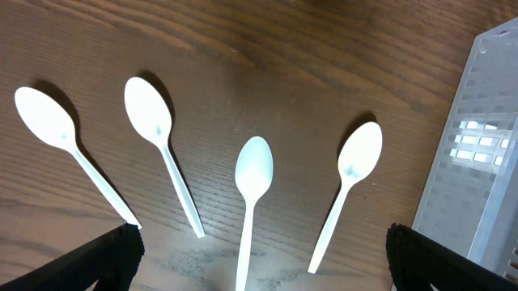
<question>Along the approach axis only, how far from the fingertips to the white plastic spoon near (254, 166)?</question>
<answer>154 mm</answer>
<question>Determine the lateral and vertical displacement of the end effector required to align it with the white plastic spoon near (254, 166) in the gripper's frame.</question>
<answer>6 mm to the left, 61 mm down</answer>
